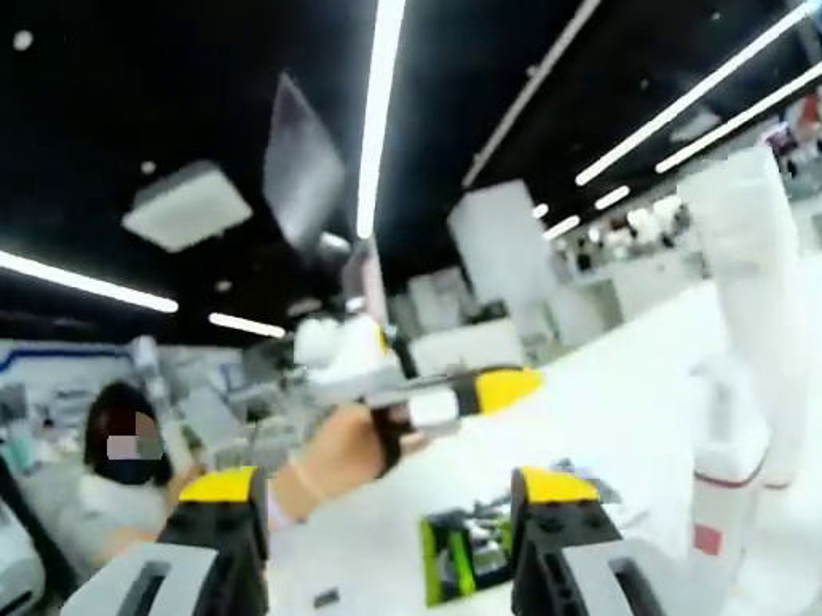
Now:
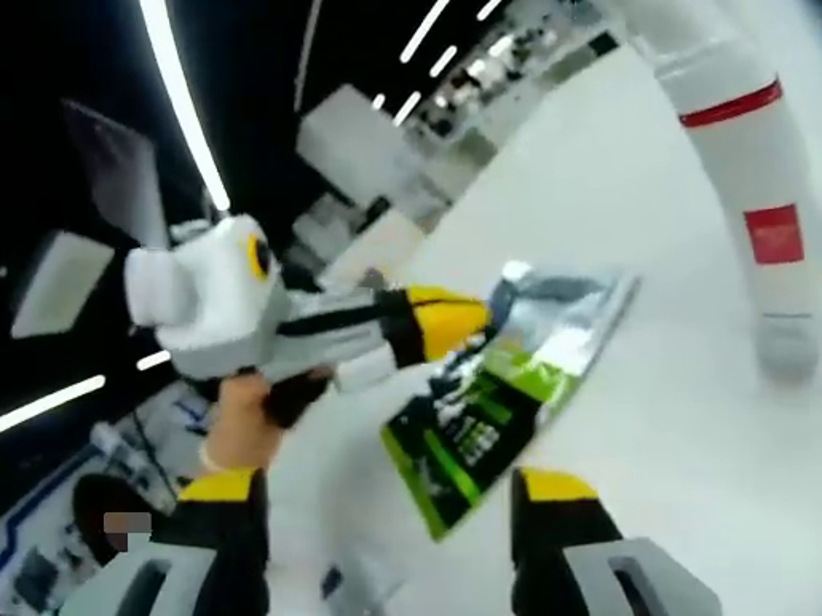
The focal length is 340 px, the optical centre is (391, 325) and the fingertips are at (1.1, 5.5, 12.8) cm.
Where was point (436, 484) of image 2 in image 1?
[446, 573]
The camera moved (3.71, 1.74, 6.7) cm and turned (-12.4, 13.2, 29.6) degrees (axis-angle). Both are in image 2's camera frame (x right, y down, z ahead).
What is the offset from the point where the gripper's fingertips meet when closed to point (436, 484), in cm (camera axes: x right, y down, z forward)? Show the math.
Match in image 1: (446, 573)
Lens distortion: too large to triangulate
Depth ≈ 15.8 cm
Right of the camera ≈ 2.3 cm
Down from the camera ≈ 8.1 cm
From the fingertips = (right, down, depth) − fingertips = (2.3, 8.1, 15.8) − (1.1, 5.5, 12.8) = (1.2, 2.6, 3.0) cm
Between the fingers? no
